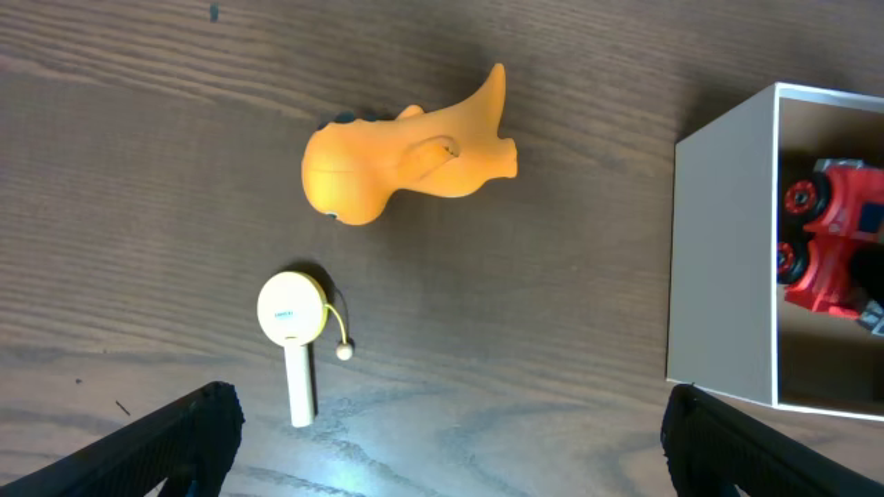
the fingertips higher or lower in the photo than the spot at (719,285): lower
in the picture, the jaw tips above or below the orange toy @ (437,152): below
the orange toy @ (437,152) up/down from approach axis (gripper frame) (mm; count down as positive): -8
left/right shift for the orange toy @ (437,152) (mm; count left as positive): 5
